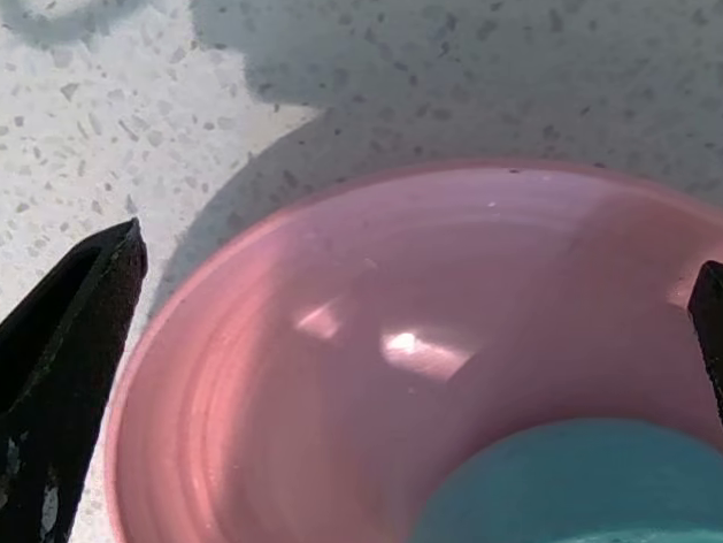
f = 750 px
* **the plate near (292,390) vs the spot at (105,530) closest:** the plate near (292,390)
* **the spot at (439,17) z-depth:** 160 millimeters
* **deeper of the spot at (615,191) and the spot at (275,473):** the spot at (275,473)
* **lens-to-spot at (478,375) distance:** 193 millimeters
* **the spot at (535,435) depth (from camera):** 190 millimeters
